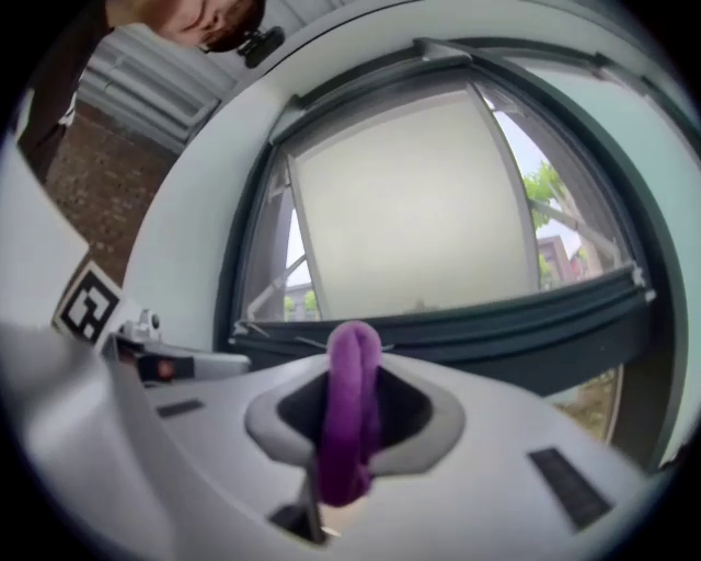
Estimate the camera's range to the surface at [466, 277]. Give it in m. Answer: About 0.423 m from the camera.
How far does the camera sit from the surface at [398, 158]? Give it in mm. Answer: Maybe 459 mm.
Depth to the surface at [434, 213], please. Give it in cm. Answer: Depth: 44.1 cm.
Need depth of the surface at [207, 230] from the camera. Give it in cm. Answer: Roughly 35.7 cm.
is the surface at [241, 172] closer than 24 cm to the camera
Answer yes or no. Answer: no
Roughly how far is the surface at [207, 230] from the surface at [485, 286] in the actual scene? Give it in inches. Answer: Around 31.4 in, point to point.
